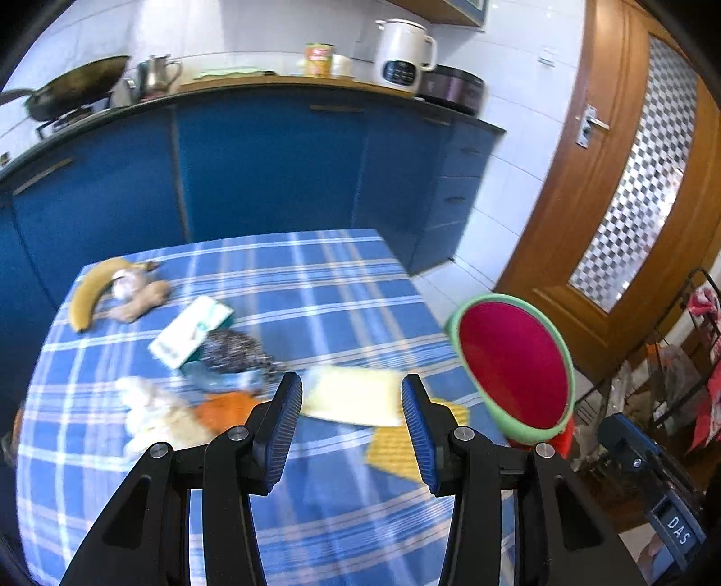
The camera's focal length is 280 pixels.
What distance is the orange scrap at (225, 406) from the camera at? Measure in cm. 17.4cm
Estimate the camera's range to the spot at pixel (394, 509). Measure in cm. 17.8cm
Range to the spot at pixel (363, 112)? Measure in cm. 57.4cm
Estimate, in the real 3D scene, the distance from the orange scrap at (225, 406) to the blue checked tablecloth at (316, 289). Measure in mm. 202mm
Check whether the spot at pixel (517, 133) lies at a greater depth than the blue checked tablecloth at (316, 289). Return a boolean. true
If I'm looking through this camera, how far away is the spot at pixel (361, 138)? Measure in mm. 630mm
